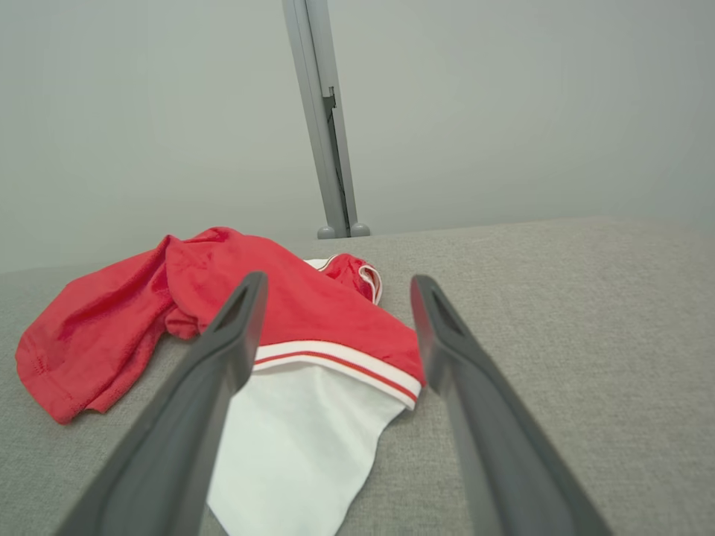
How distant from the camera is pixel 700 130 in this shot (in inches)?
23.08

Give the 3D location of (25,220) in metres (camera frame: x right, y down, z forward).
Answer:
(-0.817, -0.117, 0.844)

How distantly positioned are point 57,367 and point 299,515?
229 millimetres

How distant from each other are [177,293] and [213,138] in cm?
50.6

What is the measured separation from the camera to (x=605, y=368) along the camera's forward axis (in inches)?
9.38

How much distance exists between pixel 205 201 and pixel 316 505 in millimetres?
701

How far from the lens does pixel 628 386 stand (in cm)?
22.5

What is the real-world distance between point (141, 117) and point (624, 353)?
0.812 m

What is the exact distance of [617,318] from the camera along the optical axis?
0.274 metres

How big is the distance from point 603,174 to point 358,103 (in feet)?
1.465

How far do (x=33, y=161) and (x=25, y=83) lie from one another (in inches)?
6.74

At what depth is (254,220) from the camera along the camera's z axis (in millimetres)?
774

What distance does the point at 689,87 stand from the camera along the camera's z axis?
55.6 cm

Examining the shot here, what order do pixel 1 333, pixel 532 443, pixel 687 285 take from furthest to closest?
pixel 1 333, pixel 687 285, pixel 532 443

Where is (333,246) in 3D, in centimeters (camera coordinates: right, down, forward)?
(-2.9, -2.6, 43.7)

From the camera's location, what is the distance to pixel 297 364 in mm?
231

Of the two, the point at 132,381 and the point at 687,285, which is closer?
the point at 132,381

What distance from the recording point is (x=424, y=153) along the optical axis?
66.2cm

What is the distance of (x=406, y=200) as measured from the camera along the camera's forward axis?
2.341 feet

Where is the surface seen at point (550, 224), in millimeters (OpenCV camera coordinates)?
(219, -50, 420)

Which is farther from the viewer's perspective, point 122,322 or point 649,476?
point 122,322

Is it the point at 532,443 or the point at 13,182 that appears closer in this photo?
the point at 532,443

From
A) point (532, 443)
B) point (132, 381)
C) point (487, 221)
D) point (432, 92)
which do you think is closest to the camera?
point (532, 443)
